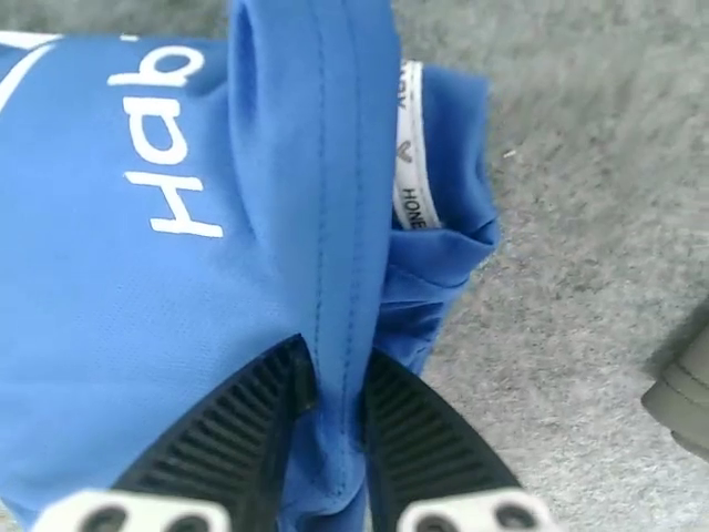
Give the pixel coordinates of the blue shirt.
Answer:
[166,255]

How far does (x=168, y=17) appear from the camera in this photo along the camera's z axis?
0.137 meters

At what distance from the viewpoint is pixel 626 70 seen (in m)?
0.140

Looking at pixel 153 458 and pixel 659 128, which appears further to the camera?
pixel 659 128

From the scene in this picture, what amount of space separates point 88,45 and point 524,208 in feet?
0.428

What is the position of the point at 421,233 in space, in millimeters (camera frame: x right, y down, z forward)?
(15, -9, 130)

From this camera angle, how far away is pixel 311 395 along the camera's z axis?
0.121 meters

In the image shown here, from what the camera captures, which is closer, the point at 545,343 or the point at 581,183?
the point at 581,183

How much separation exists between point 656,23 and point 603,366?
0.374 feet

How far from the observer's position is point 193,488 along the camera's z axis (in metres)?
0.081

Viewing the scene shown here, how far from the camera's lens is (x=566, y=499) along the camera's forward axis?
0.214 metres

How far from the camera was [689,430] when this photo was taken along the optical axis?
0.163 metres

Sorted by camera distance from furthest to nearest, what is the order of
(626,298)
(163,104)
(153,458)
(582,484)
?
(582,484), (626,298), (163,104), (153,458)

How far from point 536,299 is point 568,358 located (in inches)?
1.14

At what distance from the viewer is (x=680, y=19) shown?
0.437ft

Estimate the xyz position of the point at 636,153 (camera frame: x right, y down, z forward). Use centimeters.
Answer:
(8.1, -3.4, 14.9)

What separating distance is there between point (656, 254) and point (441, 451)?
0.381 feet

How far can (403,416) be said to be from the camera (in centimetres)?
10.0
